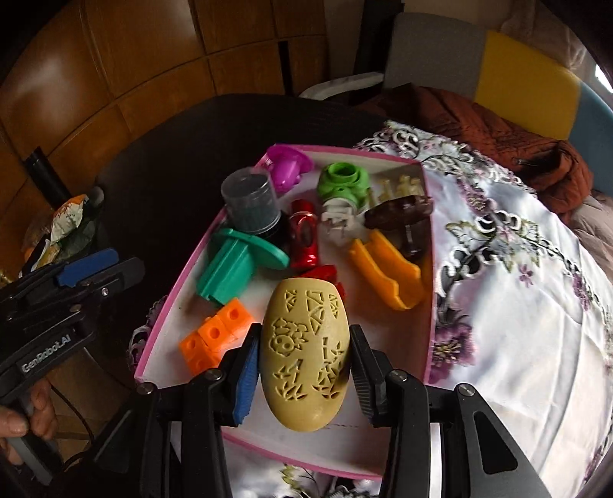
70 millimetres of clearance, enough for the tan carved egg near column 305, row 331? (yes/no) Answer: yes
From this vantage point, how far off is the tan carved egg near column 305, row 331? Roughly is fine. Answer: around 10 centimetres
